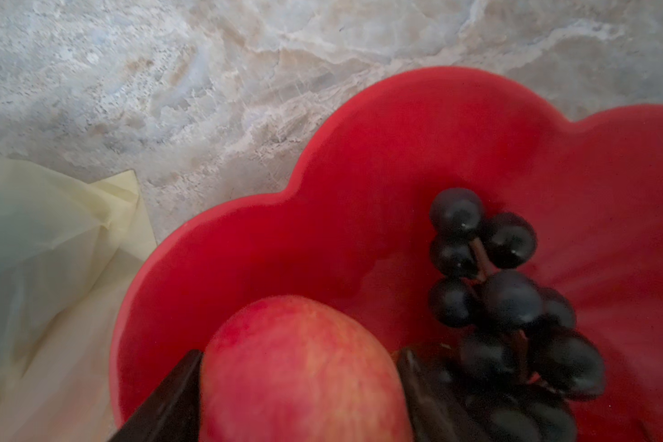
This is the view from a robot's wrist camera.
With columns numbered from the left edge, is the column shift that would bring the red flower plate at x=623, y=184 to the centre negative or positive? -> negative
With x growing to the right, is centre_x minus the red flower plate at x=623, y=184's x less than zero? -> yes
